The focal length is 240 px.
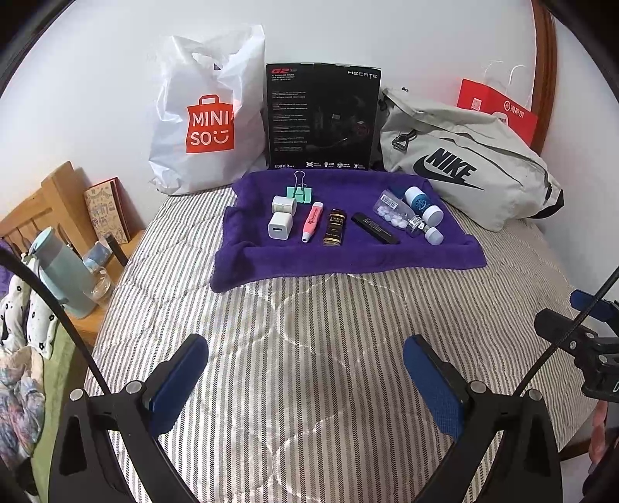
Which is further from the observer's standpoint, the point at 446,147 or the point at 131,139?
the point at 131,139

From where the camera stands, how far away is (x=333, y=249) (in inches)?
10.41

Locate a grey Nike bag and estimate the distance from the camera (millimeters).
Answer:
(464, 163), 325 millimeters

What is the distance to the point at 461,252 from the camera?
27.1 cm

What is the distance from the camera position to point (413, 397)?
0.18 meters

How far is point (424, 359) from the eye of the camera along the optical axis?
86 mm

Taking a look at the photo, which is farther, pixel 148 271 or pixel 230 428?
pixel 148 271

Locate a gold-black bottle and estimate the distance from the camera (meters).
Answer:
[334, 226], 0.325 meters

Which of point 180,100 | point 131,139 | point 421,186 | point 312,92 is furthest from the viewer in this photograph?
point 131,139

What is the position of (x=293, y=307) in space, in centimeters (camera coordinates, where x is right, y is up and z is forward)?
(-1.3, -4.2, 25.6)

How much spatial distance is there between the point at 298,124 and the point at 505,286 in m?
0.46

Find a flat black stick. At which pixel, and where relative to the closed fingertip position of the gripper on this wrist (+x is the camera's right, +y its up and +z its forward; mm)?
(374, 228), offset (97, 92, 193)

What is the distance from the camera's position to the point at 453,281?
0.911 feet

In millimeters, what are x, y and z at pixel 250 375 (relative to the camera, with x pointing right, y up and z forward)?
(-52, -102, 205)

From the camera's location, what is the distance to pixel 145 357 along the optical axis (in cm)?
20.7

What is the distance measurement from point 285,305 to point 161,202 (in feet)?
1.88

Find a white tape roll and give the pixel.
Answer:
[283, 204]

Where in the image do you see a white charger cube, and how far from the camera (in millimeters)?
(277,228), 310 millimeters

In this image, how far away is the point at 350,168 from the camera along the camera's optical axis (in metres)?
0.46

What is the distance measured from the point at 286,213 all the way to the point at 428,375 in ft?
0.91

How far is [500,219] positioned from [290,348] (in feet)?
1.42

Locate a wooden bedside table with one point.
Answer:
(117, 267)

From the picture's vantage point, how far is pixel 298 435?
0.17m
